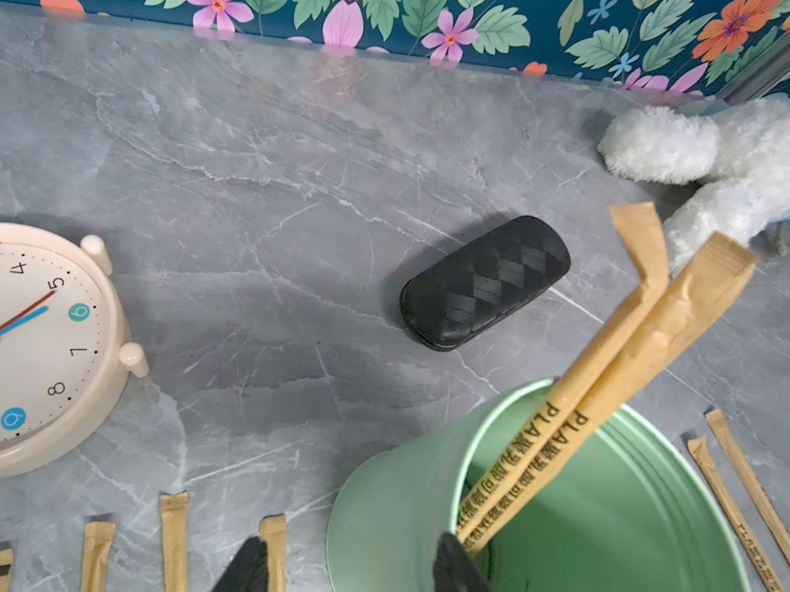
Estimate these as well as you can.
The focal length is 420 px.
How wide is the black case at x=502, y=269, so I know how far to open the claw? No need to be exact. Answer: 0.06 metres wide.
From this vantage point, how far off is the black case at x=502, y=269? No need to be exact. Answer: About 0.31 metres from the camera.
